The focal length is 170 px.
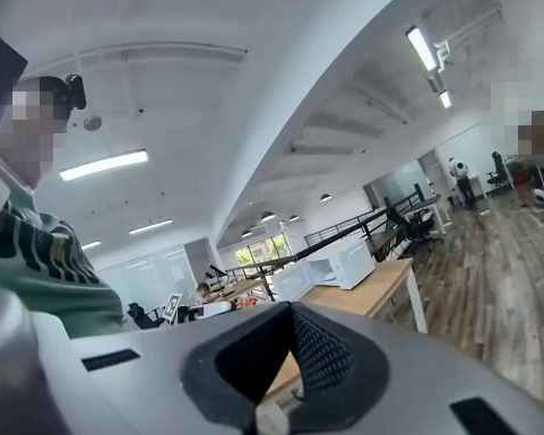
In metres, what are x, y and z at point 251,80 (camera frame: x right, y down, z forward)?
(-0.275, -1.588, 1.702)

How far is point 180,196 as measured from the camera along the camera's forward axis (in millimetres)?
5340

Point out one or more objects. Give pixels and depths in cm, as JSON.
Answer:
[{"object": "microwave", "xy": [343, 264], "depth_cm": 95.1}]

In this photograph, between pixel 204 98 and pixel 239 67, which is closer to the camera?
pixel 239 67

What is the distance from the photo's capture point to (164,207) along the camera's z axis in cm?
517.5

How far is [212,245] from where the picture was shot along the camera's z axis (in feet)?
19.28

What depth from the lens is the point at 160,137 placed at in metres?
2.71

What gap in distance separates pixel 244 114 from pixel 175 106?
4.039ft

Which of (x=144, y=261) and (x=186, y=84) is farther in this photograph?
(x=144, y=261)

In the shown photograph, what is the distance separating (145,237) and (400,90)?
8.24 meters

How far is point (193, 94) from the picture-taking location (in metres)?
2.18

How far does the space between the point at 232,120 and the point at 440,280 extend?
11.709 feet

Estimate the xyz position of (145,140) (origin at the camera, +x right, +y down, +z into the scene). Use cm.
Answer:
(-227.8, -135.9, 259.9)

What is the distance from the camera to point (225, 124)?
2.60 meters

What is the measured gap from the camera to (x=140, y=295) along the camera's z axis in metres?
4.23

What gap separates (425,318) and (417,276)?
0.99m

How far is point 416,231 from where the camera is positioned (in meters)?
2.53

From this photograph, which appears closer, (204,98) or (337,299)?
(337,299)
